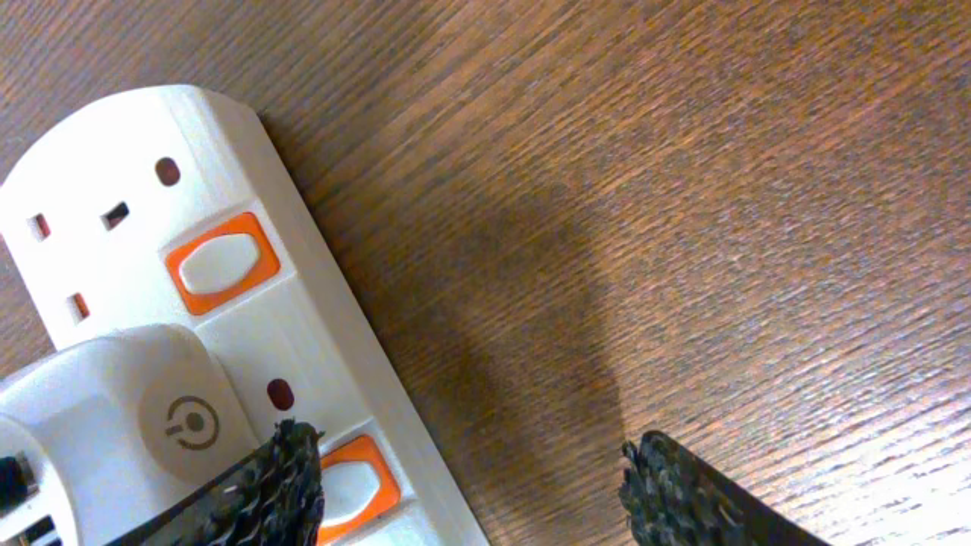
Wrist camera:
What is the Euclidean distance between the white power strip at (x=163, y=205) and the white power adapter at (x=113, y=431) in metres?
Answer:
0.053
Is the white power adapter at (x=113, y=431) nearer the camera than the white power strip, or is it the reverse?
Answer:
white power adapter
